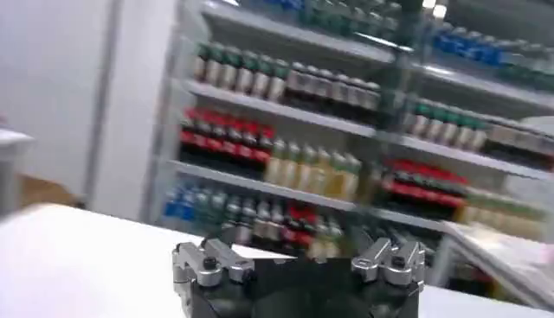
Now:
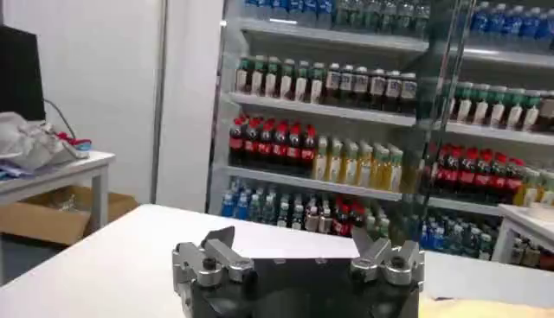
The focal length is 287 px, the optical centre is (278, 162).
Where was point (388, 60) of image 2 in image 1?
[352, 67]
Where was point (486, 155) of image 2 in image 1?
[435, 171]
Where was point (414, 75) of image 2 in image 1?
[377, 86]
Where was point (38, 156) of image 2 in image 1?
out of view
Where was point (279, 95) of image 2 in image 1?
[237, 89]
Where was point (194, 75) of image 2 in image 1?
[147, 57]
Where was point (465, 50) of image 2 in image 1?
[426, 67]
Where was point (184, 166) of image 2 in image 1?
[128, 156]
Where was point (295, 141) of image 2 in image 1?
[251, 140]
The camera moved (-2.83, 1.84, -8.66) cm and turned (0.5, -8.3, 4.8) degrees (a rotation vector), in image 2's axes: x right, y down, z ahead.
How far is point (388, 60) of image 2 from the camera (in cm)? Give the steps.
Match in image 1: (352, 67)
Lens distortion: small
With the camera's turn undone = (352, 67) rotated by (-0.5, 8.3, -4.8) degrees = (389, 57)
Parallax in y = 57 − 60 = -3 px, too small to triangulate
Estimated depth ≈ 156.1 cm
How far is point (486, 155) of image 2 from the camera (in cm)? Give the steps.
Match in image 1: (435, 171)
Lens distortion: small
With the camera's turn undone = (435, 171) rotated by (-0.5, 8.3, -4.8) degrees = (494, 158)
Parallax in x = 494 − 486 = 8 px, too small to triangulate
Estimated depth ≈ 139.2 cm
